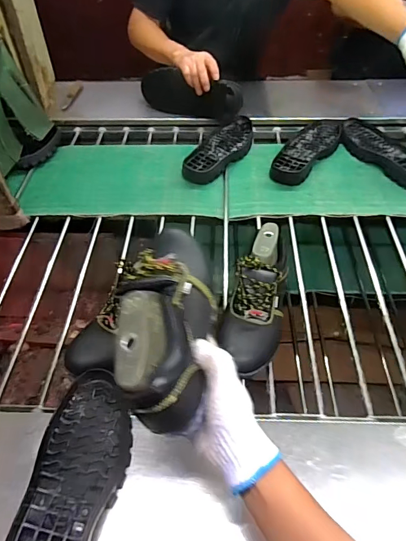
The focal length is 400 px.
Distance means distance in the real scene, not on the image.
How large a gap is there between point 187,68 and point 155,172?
280mm

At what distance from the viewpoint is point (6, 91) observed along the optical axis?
920mm

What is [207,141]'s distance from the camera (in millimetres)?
1041

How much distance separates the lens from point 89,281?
2.999 ft

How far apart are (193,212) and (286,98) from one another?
0.73 meters

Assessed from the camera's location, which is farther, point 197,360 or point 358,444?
point 358,444

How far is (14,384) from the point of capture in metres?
0.85

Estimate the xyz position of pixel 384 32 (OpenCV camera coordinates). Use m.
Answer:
(0.432, -0.568, 0.953)

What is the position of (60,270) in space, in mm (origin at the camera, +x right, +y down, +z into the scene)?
(-345, 0, 946)

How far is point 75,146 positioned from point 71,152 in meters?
0.02

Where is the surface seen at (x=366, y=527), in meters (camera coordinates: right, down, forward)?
(0.191, 0.301, 0.475)

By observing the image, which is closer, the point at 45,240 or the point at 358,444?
the point at 358,444

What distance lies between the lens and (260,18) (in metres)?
1.18

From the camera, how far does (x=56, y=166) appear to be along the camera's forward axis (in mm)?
1002

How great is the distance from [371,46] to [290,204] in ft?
2.72

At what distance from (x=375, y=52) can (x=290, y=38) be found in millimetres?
1038

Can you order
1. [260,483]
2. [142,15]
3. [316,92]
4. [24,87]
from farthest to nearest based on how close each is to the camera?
[316,92]
[142,15]
[24,87]
[260,483]

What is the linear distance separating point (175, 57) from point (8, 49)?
0.42 m

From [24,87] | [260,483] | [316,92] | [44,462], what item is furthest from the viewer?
[316,92]

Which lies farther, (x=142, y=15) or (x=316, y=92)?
(x=316, y=92)

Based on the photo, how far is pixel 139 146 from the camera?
1.04 meters

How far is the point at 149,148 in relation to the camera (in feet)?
3.44

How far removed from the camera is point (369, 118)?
1.12 meters
